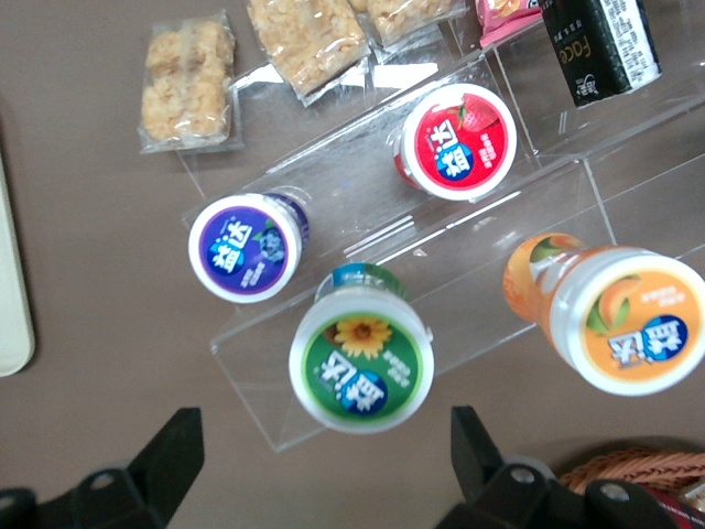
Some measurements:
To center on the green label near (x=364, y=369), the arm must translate right.
